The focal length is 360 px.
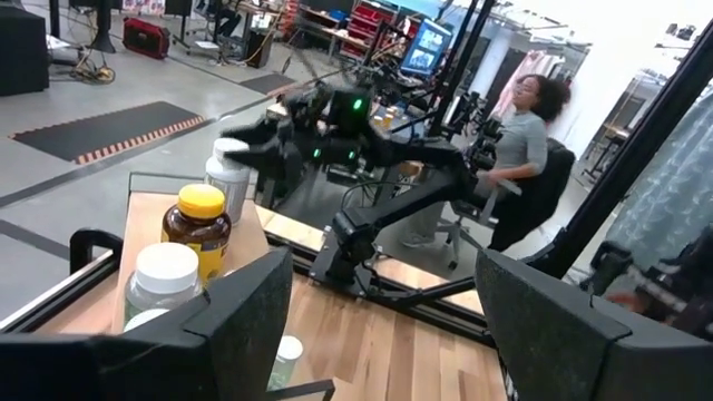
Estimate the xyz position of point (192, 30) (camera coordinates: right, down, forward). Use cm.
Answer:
(-246.9, -256.1, 530.0)

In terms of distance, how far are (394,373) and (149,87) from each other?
4097 millimetres

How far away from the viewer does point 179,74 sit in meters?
4.364

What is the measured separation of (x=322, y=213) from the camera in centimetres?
244.7

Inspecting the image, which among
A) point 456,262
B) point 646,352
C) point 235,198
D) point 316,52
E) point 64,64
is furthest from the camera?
point 316,52

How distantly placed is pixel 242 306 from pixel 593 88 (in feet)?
17.262

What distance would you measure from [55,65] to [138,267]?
4.230 m

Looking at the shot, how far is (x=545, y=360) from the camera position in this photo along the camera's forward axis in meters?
0.075

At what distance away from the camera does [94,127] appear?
2686 mm

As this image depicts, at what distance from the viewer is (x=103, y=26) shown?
400.0 centimetres

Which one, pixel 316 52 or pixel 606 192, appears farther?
pixel 316 52

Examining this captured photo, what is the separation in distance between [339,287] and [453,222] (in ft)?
6.959

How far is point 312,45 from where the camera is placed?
5415mm

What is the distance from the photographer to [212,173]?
0.532 meters

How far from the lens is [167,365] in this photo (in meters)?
0.046

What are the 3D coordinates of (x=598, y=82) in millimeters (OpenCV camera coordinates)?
(2846, -1430, 4236)

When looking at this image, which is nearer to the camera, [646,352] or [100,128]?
[646,352]

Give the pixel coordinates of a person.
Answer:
(524, 145)
